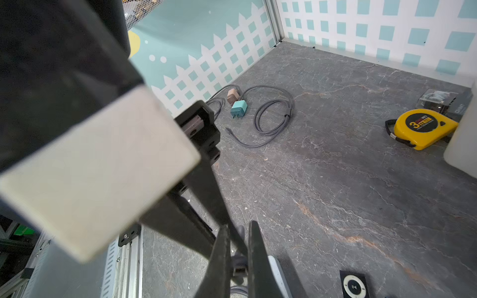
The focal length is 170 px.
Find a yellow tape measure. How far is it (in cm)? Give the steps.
Position in the image: (421, 126)
Edge pixels: (414, 109), (430, 145)
Size in pixels = √((430 − 414)² + (145 − 109)²) = 39 px
Physical size ≈ 5.9 cm
Distance from the camera = focal length × physical size / size in pixels = 170 × 5.9 / 39 = 25.7 cm
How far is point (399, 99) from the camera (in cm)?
31.8
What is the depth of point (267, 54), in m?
0.655
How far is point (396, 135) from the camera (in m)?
0.279
